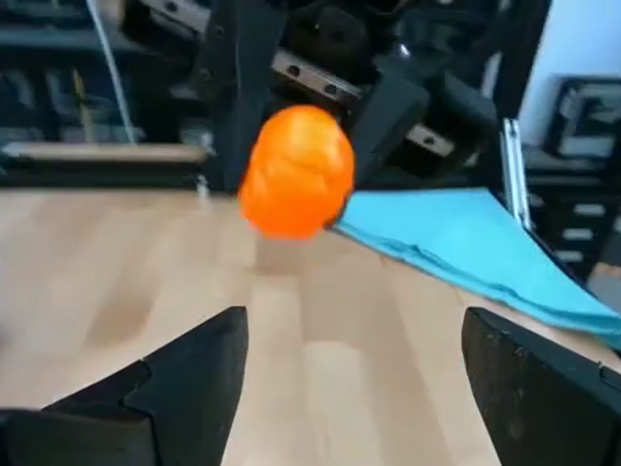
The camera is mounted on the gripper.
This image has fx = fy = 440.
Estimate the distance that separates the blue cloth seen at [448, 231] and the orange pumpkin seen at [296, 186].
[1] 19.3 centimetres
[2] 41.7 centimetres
2
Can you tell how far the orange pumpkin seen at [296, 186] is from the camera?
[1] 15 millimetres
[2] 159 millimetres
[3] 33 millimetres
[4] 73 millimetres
2
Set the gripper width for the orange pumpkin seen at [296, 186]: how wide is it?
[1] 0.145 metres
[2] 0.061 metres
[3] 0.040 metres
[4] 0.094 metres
3
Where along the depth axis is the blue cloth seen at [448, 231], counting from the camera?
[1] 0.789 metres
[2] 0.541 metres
2
